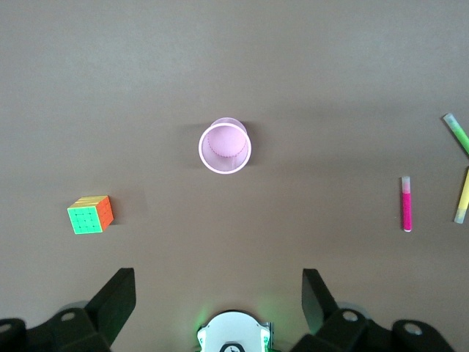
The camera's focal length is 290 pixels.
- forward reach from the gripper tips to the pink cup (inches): 16.5
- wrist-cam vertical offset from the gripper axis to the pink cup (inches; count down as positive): -3.9
